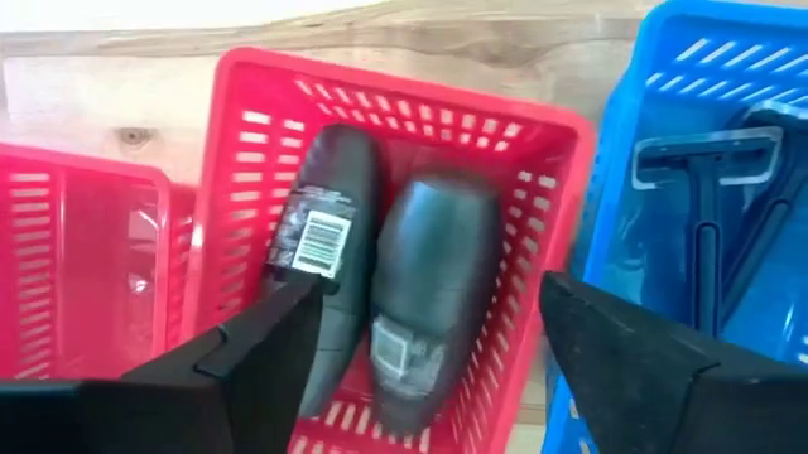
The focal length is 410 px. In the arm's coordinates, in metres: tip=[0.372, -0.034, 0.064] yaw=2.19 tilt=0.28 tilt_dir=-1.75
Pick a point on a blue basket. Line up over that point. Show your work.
Blue basket: pixel (720, 61)
Spot straight below the gripper: (450, 268)
Error right in the image ≈ 0.079 m
Error up in the image ≈ 0.066 m
Image right, in the arm's axes = (cos(yaw), sin(yaw)) = (cos(2.19), sin(2.19)) = (-0.580, 0.814)
Image up, in the arm's axes = (-sin(yaw), cos(yaw)) = (-0.814, -0.580)
Move = error right · image right + error up · image up = 0.079 · (-0.580, 0.814) + 0.066 · (-0.814, -0.580) = (-0.100, 0.026) m
Goal = tip + move = (0.372, -0.034) + (-0.100, 0.026) = (0.272, -0.008) m
Distance to move = √((-0.100)² + 0.026²) = 0.103 m
Lined up already (within 0.02 m)? 0.103 ≥ 0.02, so no
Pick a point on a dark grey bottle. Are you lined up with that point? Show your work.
Dark grey bottle: pixel (442, 231)
Spot straight below the gripper: (450, 268)
Error right in the image ≈ -0.003 m
Error up in the image ≈ 0.013 m
Image right, in the arm's axes = (cos(yaw), sin(yaw)) = (cos(2.19), sin(2.19)) = (-0.580, 0.814)
Image up, in the arm's axes = (-sin(yaw), cos(yaw)) = (-0.814, -0.580)
Move = error right · image right + error up · image up = -0.003 · (-0.580, 0.814) + 0.013 · (-0.814, -0.580) = (-0.009, -0.010) m
Goal = tip + move = (0.372, -0.034) + (-0.009, -0.010) = (0.363, -0.044) m
Distance to move = √((-0.009)² + (-0.010)²) = 0.013 m
Lined up (within 0.02 m)? 0.013 < 0.02, so yes
